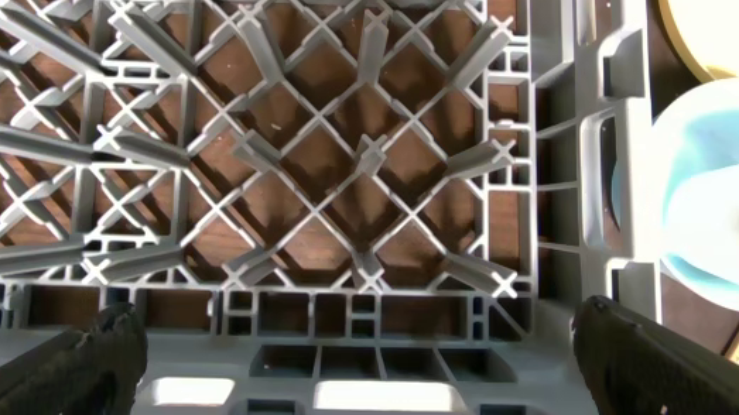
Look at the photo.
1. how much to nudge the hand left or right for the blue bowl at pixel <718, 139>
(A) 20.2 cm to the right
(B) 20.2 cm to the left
(A) 20.2 cm to the right
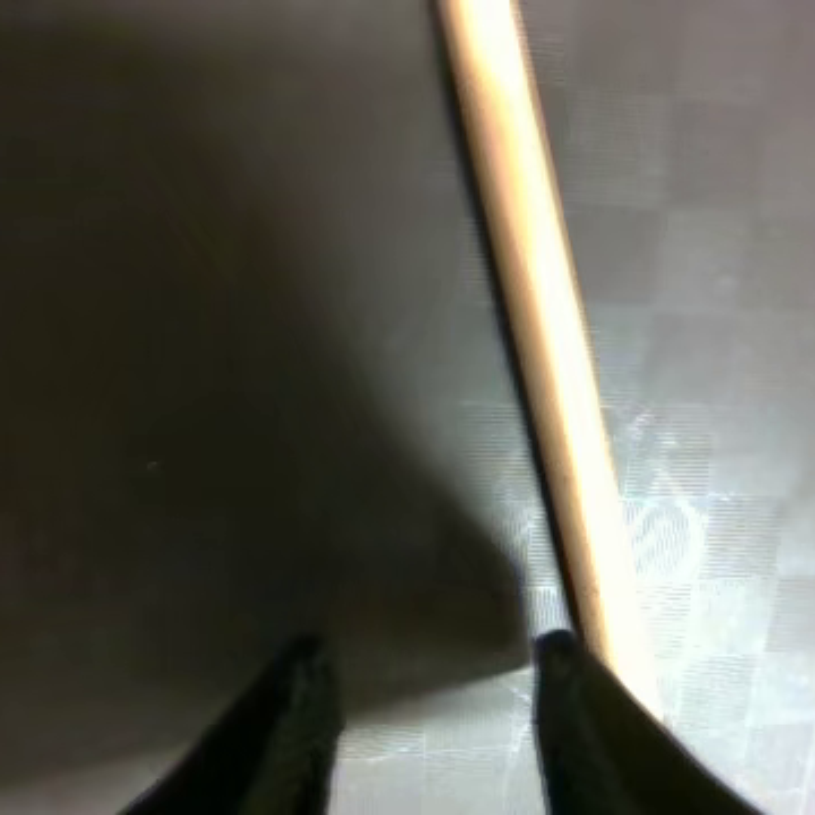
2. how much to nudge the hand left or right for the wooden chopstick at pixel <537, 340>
1.4 cm to the right
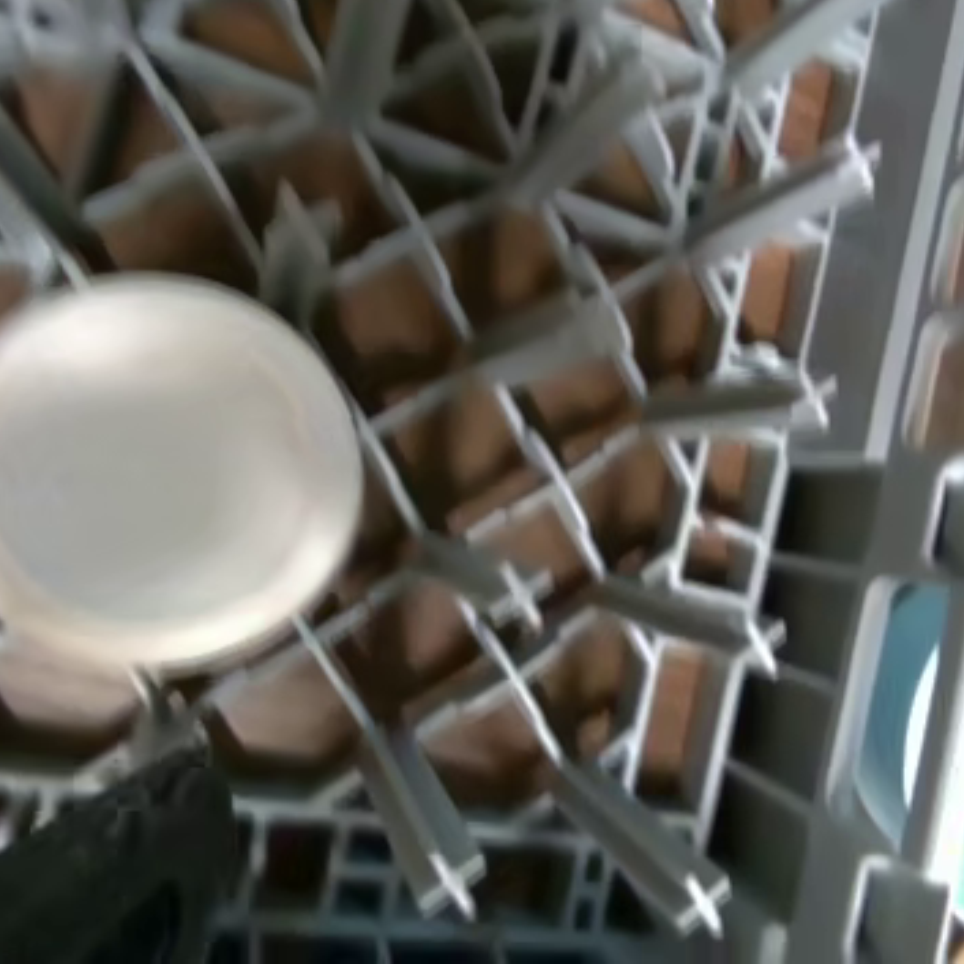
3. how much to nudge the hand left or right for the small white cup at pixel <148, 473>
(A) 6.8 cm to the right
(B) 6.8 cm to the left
(B) 6.8 cm to the left
